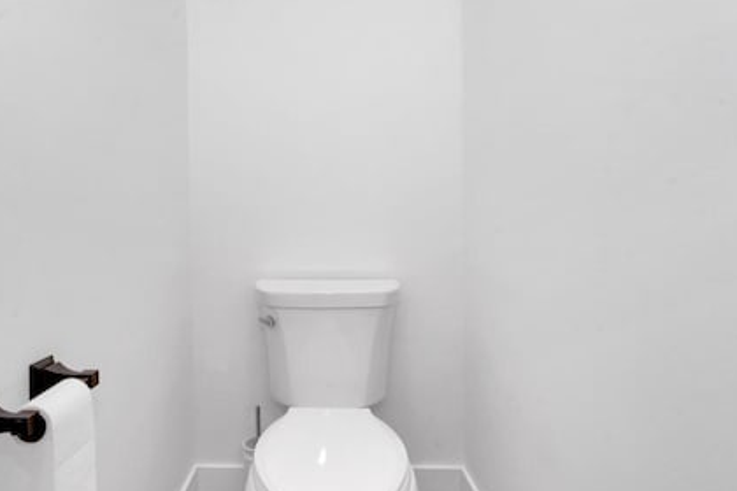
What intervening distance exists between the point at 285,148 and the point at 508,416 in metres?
0.99

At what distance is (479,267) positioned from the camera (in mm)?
1672

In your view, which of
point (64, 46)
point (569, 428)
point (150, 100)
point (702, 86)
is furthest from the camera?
point (150, 100)

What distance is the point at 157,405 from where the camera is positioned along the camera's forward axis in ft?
4.57

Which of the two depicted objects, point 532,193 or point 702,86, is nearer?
point 702,86

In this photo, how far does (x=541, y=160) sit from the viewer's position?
4.08 ft

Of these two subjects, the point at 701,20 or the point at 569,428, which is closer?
the point at 701,20

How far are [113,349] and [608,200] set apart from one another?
0.95m

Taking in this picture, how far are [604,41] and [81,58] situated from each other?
0.91m

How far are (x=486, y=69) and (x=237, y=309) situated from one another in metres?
1.02

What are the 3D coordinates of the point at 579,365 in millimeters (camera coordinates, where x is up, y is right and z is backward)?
(-214, 372, -1083)

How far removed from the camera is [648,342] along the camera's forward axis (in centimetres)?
88

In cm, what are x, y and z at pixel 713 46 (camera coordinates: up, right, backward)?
(24, 41, -74)

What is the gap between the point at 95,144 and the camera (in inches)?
40.1

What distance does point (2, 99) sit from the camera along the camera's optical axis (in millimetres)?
722

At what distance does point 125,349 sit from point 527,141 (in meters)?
0.99

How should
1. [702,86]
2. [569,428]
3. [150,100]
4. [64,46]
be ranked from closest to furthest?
[702,86], [64,46], [569,428], [150,100]

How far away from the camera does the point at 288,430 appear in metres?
1.40

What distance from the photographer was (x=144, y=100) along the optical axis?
1316 millimetres

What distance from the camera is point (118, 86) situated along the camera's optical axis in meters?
1.15

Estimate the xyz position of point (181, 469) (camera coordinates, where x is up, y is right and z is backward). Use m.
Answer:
(-0.66, -0.55, -1.63)

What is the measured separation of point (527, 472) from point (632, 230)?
0.67 meters

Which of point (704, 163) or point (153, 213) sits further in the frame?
point (153, 213)
